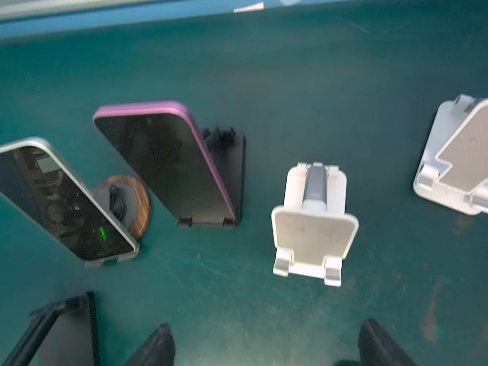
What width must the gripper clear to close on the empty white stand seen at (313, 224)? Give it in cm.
about 6.6 cm
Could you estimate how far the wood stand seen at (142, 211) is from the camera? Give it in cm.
about 30.8 cm
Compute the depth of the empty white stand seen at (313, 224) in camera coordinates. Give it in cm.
about 19.1 cm
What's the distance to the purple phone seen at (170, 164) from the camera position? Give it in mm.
about 196 mm
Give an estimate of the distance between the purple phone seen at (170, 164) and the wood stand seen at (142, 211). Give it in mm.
about 140 mm
